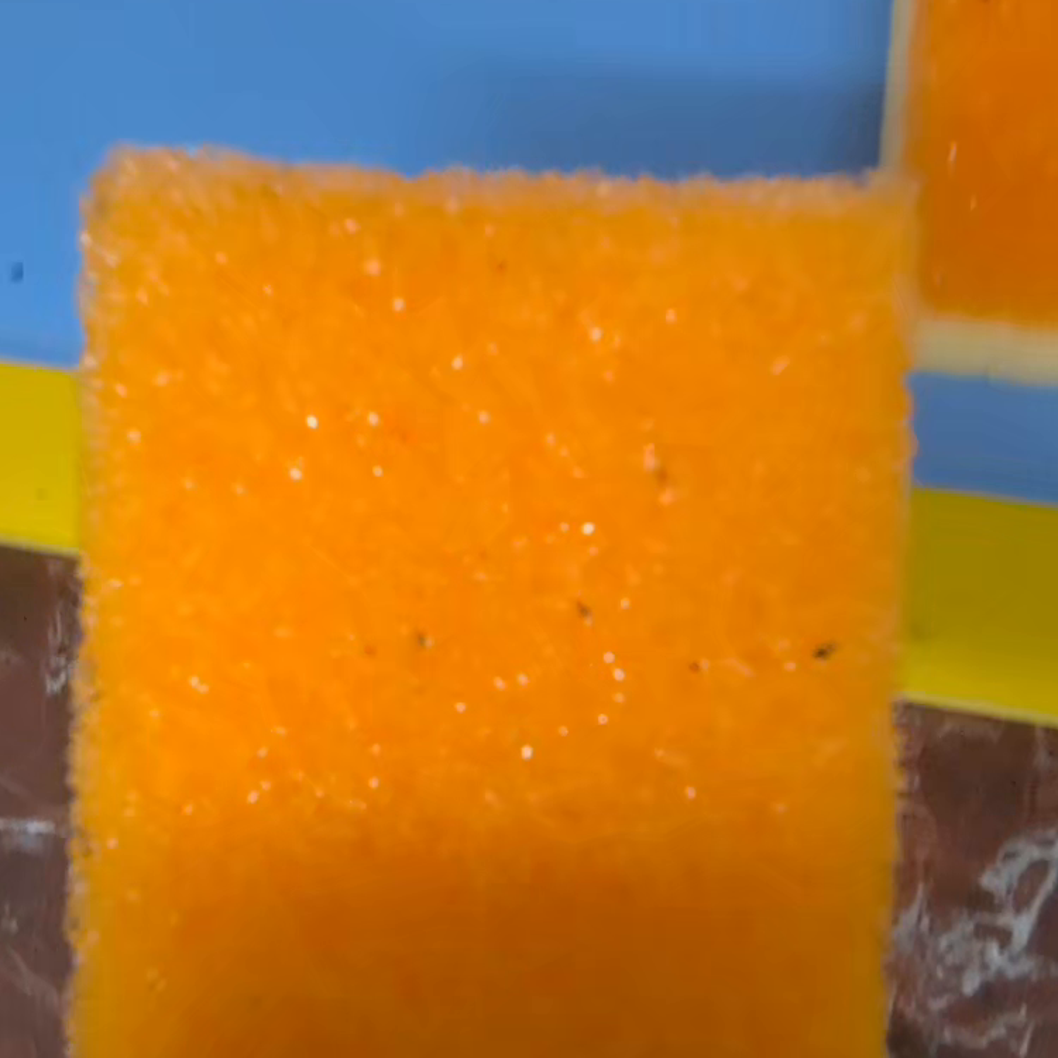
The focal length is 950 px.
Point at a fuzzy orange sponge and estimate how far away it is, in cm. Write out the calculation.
Position in the image: (500, 478)
Endpoints: (78, 810), (893, 828)
Span in pixels = sqrt((893 - 78)**2 + (828 - 810)**2) = 815 px
True span ~ 6.5 cm
Depth = focal length * true span / span in pixels = 950 * 6.5 / 815 = 7.6 cm
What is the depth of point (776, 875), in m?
0.074
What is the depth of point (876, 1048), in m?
0.075
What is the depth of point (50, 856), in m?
0.309
